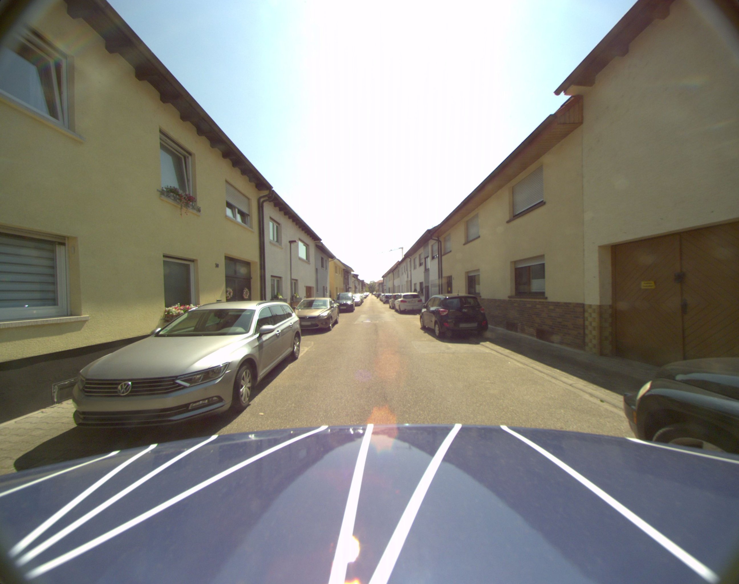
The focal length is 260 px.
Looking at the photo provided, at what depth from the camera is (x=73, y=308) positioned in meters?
4.12

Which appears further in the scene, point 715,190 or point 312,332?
point 312,332

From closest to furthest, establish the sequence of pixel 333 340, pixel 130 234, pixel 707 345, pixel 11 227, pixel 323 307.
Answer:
1. pixel 11 227
2. pixel 707 345
3. pixel 130 234
4. pixel 333 340
5. pixel 323 307

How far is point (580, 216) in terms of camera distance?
624 centimetres

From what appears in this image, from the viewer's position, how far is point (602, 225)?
5.64m

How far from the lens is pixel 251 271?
1063cm

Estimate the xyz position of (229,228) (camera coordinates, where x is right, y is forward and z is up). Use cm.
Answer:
(-472, 867, 220)

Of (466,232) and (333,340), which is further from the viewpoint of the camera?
(466,232)

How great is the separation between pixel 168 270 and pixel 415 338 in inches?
298

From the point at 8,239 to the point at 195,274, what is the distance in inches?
141

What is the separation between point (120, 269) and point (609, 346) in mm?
10179

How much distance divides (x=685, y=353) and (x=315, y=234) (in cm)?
1820

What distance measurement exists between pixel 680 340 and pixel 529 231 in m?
4.67

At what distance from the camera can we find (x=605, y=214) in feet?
18.3

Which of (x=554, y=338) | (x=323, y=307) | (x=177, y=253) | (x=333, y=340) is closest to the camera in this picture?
(x=177, y=253)

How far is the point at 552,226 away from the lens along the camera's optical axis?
722cm

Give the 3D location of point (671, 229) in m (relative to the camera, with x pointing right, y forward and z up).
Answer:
(5.02, 4.34, 1.09)

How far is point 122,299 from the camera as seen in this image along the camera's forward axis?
492 cm

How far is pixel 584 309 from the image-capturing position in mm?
6135

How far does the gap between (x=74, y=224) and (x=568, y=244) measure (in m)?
10.1

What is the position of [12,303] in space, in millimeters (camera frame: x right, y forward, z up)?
(-5028, 3642, -124)

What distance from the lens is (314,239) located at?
20.6m

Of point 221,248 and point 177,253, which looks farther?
point 221,248
